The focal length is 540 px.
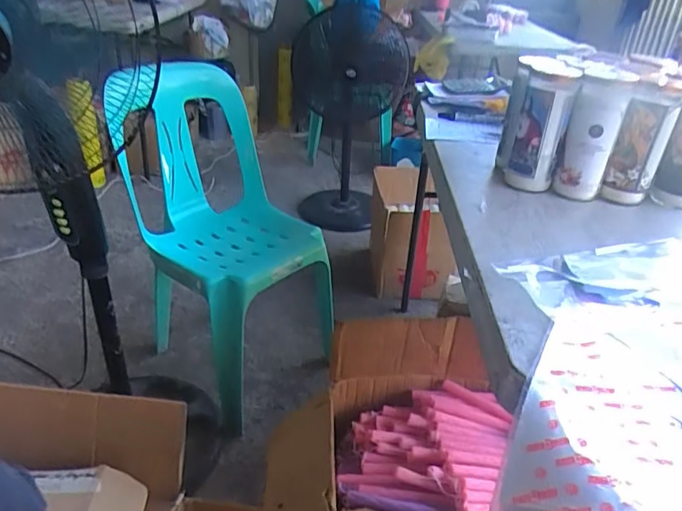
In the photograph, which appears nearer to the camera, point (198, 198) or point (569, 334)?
point (569, 334)

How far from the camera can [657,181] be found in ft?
2.875

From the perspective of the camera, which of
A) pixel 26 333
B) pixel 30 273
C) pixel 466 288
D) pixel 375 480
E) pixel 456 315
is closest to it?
pixel 466 288

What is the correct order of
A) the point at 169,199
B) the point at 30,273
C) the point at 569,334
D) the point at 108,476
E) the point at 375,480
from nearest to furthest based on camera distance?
1. the point at 569,334
2. the point at 108,476
3. the point at 375,480
4. the point at 169,199
5. the point at 30,273

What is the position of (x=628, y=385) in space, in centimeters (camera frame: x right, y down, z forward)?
(25.5, 11.6, 47.6)

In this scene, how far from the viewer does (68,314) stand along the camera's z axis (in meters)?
1.629

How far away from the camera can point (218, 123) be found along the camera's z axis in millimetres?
2651

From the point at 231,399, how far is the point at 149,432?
1.509 ft

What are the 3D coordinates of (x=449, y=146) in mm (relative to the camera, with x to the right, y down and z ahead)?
(219, -222, 1088)

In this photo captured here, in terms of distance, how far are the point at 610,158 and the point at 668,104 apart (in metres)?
0.107

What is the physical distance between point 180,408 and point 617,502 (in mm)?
642

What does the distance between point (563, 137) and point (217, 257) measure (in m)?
0.795

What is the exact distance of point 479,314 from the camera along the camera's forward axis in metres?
0.601

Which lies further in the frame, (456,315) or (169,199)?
(169,199)

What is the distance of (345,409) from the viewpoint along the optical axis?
113.3 centimetres

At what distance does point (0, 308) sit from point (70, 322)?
0.288m

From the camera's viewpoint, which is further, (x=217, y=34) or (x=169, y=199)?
(x=217, y=34)

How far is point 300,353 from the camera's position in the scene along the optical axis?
1.583m

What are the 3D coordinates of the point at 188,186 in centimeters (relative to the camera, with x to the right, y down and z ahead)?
(-38.7, -17.6, 136.2)

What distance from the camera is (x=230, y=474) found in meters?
1.204

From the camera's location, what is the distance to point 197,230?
4.561 feet

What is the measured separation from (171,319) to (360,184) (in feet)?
3.646

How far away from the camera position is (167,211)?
1.330 m
